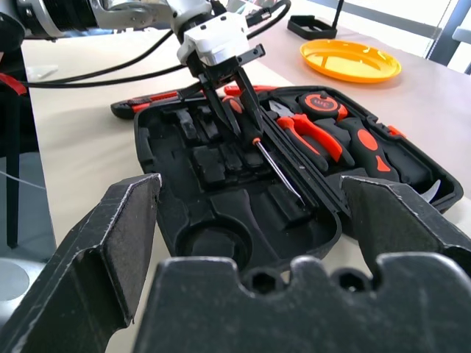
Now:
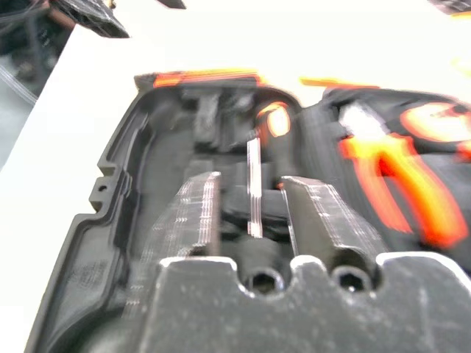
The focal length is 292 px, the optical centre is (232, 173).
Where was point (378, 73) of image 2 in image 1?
[275, 80]
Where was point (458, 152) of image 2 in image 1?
[333, 116]
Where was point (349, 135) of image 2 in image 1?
[279, 116]
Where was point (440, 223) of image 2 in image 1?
[335, 149]
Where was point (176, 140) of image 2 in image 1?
[170, 141]
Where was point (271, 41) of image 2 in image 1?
hidden
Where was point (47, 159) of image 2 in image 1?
[78, 174]
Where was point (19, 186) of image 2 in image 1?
[69, 194]
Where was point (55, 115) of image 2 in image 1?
[61, 145]
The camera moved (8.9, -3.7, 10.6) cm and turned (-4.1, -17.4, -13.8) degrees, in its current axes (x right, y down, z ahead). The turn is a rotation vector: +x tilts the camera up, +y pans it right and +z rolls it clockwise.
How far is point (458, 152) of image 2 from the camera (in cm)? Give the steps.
In image 1: (333, 116)
Lens distortion: small
With the camera's turn undone = (333, 116) rotated by (4.1, 17.4, 13.8) degrees = (467, 125)
Shift in y = 125 − 152 = -27 px
Pixels from centre = 125 − 173 = -48 px
Depth = (focal length × move down − pixels from centre × move ahead) / shift = (292 × (-3.7) − (-48) × 10.6) / (-27) = (-1080.4 − (-508.8)) / (-27) = -571.6 / (-27) = 21.2 cm
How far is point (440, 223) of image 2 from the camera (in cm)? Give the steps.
In image 1: (335, 149)
Lens distortion: small
With the camera's turn undone = (335, 149) rotated by (4.1, 17.4, 13.8) degrees = (457, 164)
Shift in y = 164 − 223 = -59 px
Pixels from centre = 164 − 173 = -9 px
Depth = (focal length × move down − pixels from centre × move ahead) / shift = (292 × (-3.7) − (-9) × 10.6) / (-59) = (-1080.4 − (-95.4)) / (-59) = -985 / (-59) = 16.7 cm
